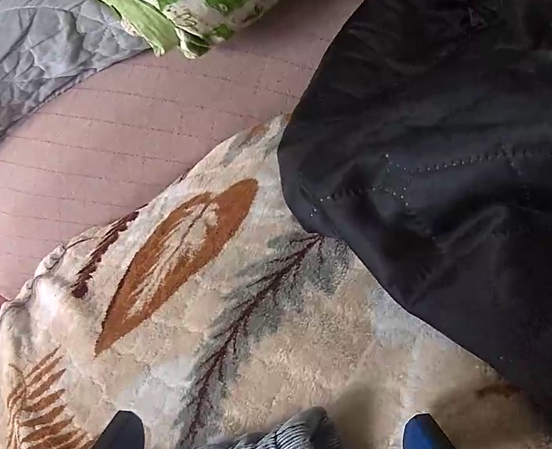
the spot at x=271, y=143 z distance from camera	13.5 in
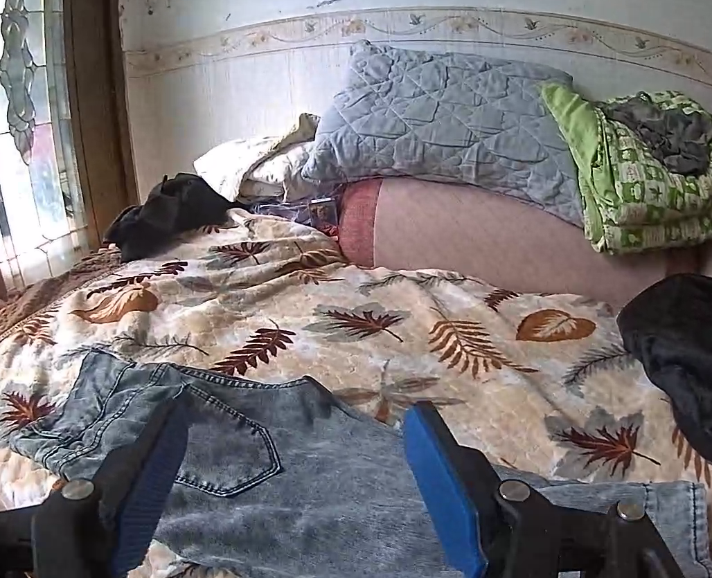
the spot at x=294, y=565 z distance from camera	10.9 in
